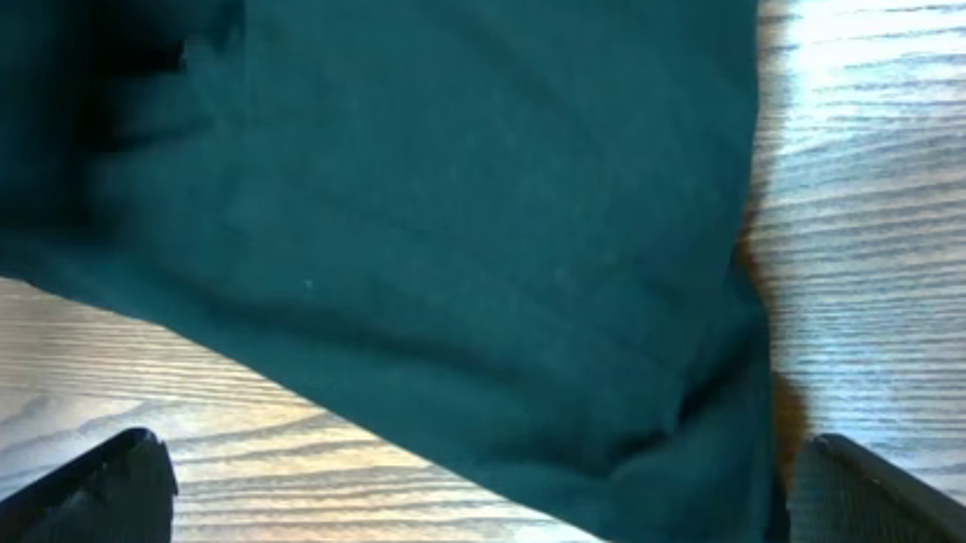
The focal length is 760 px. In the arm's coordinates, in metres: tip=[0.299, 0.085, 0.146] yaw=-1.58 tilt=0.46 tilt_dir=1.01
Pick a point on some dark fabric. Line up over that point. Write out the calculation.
Dark fabric: pixel (333, 24)
Going straight down, the gripper lands at: (675, 222)
Offset right in the picture: about -0.123 m
Offset up in the picture: about 0.061 m
Picture right, in the arm's axes = (cos(yaw), sin(yaw)) = (cos(-1.58), sin(-1.58)) = (-0.009, -1.000)
Picture up, in the arm's axes = (-sin(yaw), cos(yaw)) = (1.000, -0.009)
Move = offset right * picture right + offset up * picture up = -0.123 * (-0.009, -1.000) + 0.061 * (1.000, -0.009) = (0.062, 0.122) m
Target = tip + move = (0.299, 0.085) + (0.062, 0.122) = (0.361, 0.207) m
Distance to move = sqrt(0.062^2 + 0.122^2) = 0.137 m
Lined up to begin with (within 0.02 m)? 0.137 >= 0.02, so no
